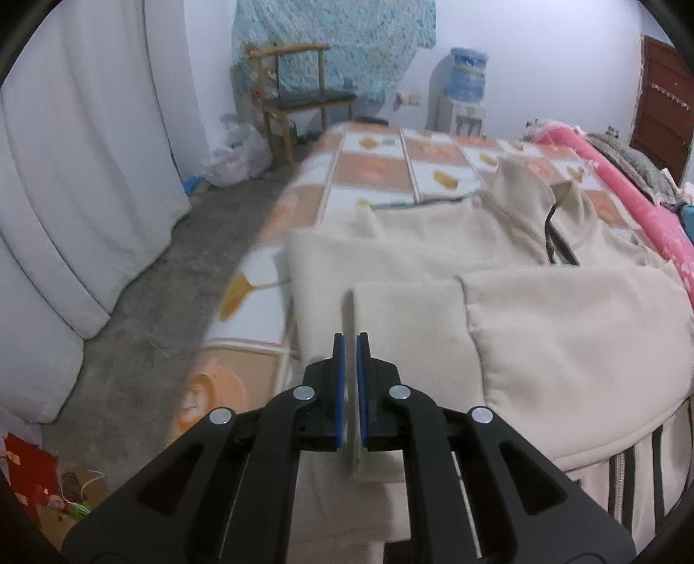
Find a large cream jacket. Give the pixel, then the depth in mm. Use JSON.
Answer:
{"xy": [499, 278], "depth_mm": 162}

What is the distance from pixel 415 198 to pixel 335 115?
149.0 centimetres

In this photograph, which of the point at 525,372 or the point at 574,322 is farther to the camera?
the point at 574,322

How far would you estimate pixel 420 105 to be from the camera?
5.193 feet

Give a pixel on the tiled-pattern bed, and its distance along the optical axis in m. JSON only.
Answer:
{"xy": [373, 169], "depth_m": 0.318}

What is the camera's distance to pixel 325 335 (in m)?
0.15

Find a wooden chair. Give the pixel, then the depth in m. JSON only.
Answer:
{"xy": [299, 100], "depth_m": 1.090}

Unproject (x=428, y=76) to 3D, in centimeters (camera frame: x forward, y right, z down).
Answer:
(141.1, 55.7, -138.9)

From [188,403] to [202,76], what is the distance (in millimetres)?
1655

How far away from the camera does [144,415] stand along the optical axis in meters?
0.52

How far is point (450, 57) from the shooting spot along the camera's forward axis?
1225mm

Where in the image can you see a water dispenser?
(460, 95)

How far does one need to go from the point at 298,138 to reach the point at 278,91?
37.5cm

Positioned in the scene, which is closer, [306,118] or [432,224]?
[432,224]

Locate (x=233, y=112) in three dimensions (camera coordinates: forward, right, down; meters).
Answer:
(1.445, -0.783, -1.112)

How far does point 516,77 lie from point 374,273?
2.07m

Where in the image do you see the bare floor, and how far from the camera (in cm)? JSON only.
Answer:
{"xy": [174, 278], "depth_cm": 87.6}

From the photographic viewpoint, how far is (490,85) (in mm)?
1283

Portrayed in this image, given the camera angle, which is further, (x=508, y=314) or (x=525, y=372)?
(x=508, y=314)

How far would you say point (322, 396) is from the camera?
0.267 feet

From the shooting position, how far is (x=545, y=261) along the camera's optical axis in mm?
192

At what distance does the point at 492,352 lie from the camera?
0.13m
